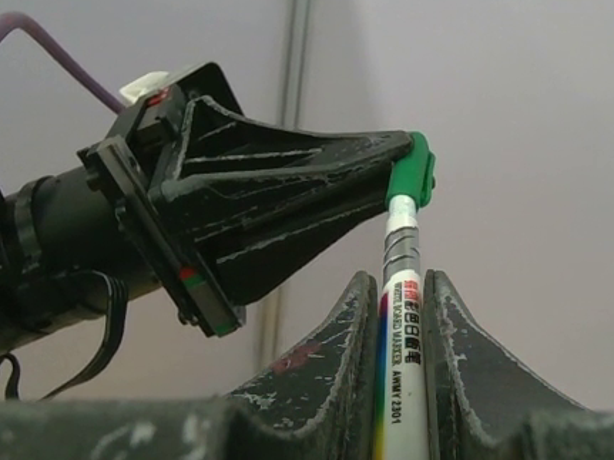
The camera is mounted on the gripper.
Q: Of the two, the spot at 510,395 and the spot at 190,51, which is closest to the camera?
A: The spot at 510,395
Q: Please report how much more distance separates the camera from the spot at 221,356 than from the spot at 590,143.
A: 28.3 centimetres
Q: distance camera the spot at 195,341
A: 93.8 centimetres
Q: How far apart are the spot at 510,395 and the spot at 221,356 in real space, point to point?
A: 93.4 centimetres
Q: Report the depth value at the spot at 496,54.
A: 77.0 centimetres
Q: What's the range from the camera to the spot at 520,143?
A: 75.7 centimetres
